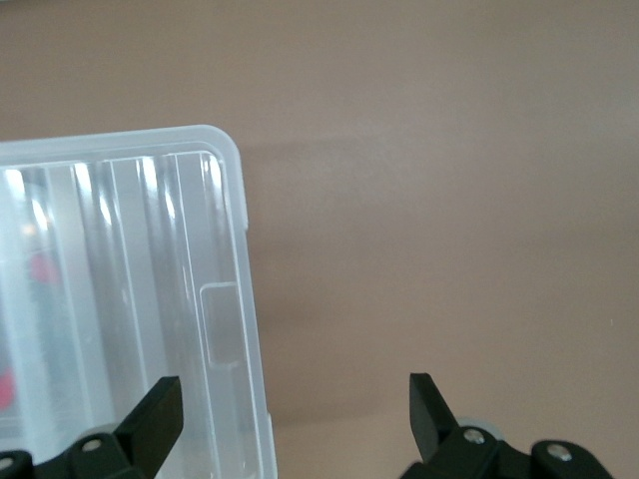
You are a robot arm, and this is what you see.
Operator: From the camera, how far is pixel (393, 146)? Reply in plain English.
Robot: I'd say 54.3 centimetres.
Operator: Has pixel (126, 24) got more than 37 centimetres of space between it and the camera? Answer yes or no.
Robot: yes
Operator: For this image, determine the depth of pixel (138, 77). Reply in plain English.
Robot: That's 51.2 centimetres.
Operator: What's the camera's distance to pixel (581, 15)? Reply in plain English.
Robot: Approximately 53.6 centimetres.
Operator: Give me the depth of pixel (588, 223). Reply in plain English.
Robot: Depth: 57.0 centimetres.
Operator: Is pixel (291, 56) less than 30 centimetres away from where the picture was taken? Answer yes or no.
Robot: no
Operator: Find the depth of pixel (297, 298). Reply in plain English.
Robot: I'd estimate 56.3 centimetres.
